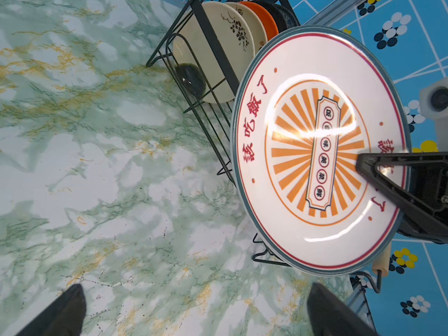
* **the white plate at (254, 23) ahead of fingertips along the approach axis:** 39.0 cm
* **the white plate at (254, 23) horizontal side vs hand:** Right
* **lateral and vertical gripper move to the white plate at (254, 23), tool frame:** Right: 10.6 cm and up: 10.2 cm
